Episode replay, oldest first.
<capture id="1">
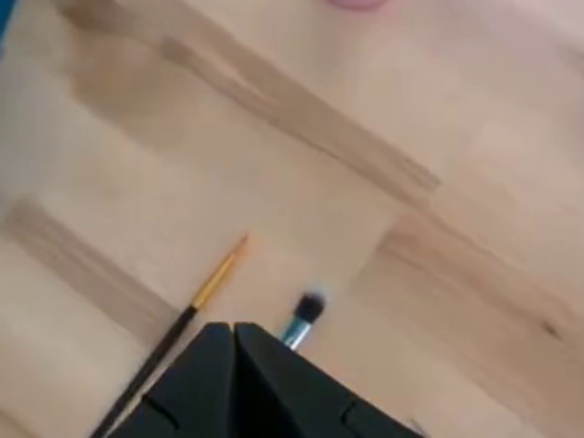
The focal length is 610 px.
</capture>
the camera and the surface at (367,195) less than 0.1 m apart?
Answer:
Nope
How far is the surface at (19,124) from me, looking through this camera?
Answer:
0.243 m
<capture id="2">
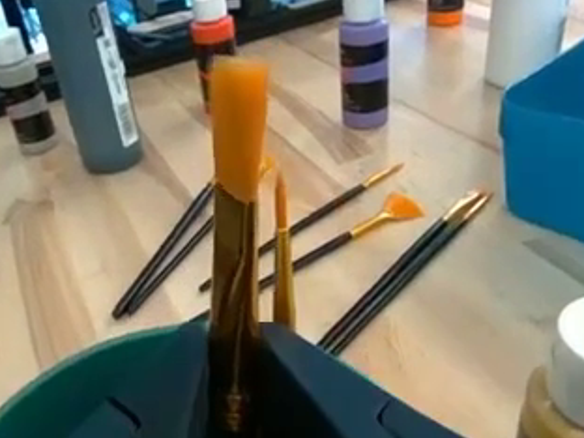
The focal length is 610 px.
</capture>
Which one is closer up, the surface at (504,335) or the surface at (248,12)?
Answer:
The surface at (504,335)
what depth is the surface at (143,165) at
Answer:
0.453 m
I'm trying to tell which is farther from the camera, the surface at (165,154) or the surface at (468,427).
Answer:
The surface at (165,154)
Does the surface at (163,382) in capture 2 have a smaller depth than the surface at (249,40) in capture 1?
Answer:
Yep
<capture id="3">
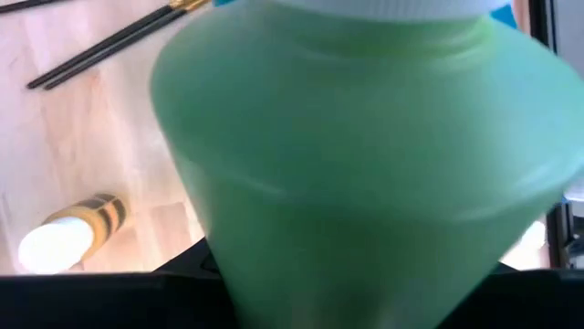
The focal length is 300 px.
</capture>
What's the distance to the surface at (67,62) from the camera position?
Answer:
0.236 m
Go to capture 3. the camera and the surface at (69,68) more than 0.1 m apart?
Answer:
Yep
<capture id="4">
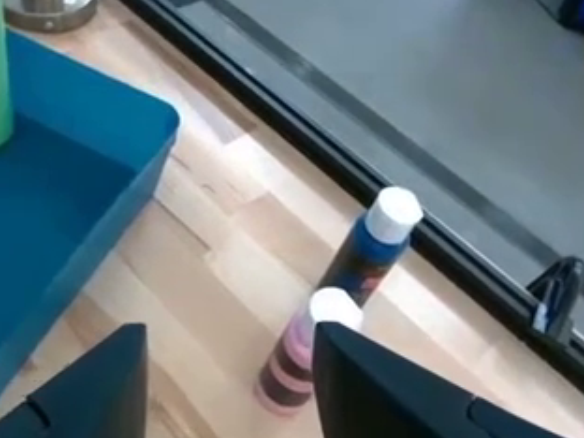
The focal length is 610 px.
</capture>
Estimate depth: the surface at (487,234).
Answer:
1.800 m
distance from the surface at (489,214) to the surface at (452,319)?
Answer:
1.475 m
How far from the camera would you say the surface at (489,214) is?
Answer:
1.856 m
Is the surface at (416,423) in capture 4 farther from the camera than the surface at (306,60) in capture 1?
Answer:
Nope
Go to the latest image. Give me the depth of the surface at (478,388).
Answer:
0.420 m
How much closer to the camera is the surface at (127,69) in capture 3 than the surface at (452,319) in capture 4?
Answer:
0.200 m
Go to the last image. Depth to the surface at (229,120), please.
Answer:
0.516 m
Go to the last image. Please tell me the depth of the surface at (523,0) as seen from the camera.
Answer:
2.661 m
